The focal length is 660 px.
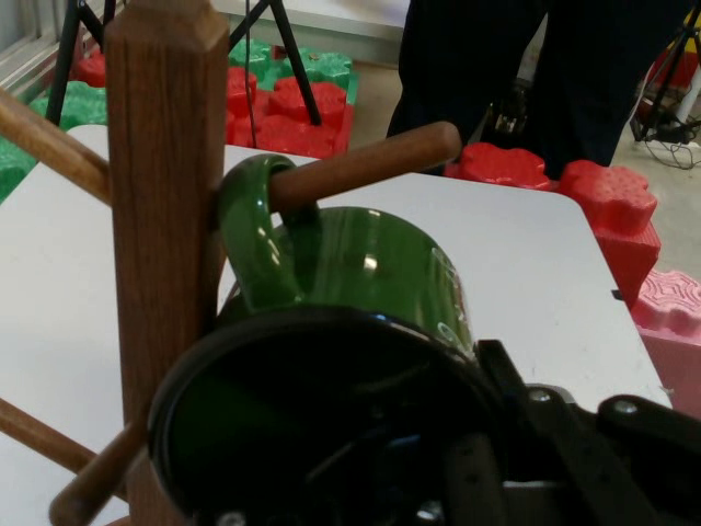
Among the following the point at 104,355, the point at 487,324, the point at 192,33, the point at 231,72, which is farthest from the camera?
the point at 231,72

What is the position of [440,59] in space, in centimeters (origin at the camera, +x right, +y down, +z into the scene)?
(15.9, -35.8, 117.3)

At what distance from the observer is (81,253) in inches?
23.13

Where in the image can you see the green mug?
(372, 263)

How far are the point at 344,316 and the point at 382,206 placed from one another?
0.585m

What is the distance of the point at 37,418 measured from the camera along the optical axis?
442 mm

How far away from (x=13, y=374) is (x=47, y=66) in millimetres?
621

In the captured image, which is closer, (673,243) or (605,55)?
(605,55)

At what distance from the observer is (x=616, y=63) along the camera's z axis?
3.703 feet

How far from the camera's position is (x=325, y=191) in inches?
6.23

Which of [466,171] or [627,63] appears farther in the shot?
[627,63]

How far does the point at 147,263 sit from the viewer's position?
0.164 m

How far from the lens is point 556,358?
556 mm

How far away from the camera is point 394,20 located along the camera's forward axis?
1.289m

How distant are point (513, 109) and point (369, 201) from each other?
146.8cm

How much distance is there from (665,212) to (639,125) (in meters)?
0.459

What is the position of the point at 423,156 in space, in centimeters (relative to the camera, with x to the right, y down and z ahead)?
(1.6, -2.4, 15.1)

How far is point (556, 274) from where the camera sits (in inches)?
25.94
